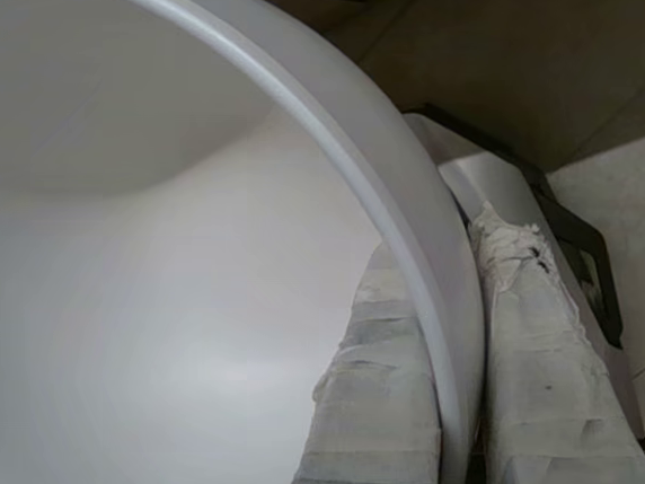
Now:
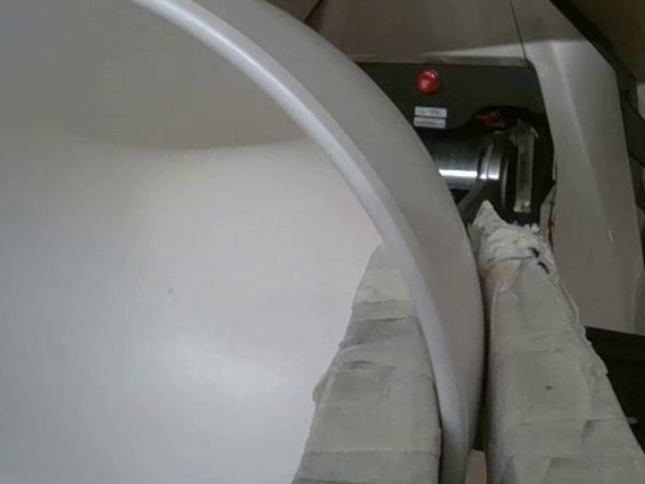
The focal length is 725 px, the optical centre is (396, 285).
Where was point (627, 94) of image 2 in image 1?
[538, 187]
